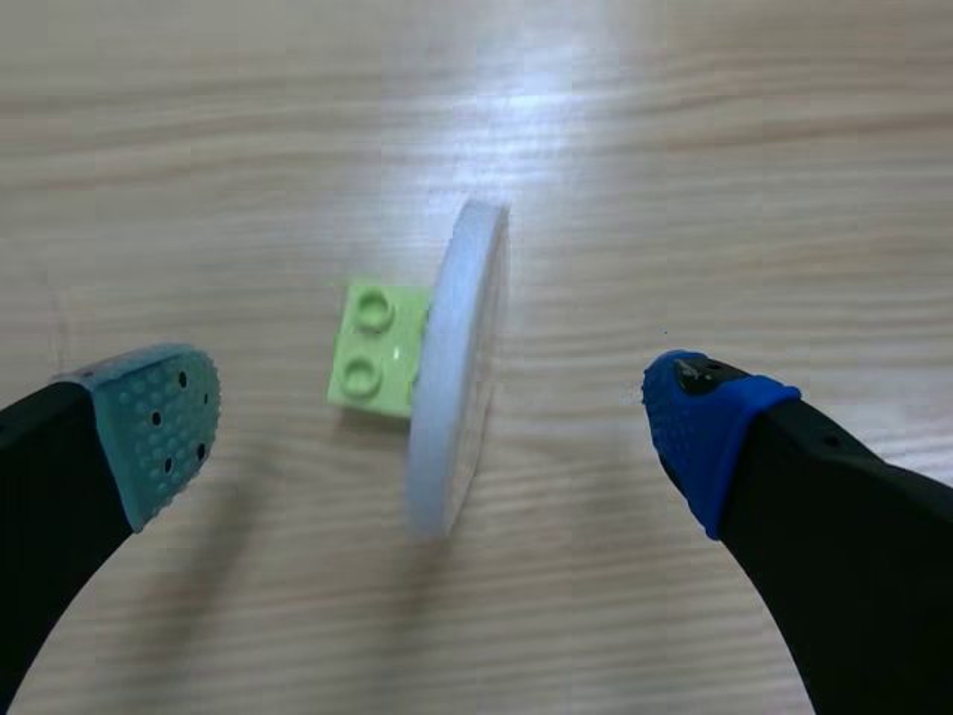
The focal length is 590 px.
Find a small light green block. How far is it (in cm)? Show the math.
Pixel: (378, 341)
Endpoints: (367, 410), (388, 286)
Apparent span = sqrt((388 - 367)**2 + (410 - 286)**2) = 126 px
Real span ~ 3.1 cm
Distance from the camera = focal length * real span / apparent span = 590 * 3.1 / 126 = 14.5 cm
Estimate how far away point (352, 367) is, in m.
0.146
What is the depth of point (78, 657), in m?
0.153
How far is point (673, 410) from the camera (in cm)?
10.8
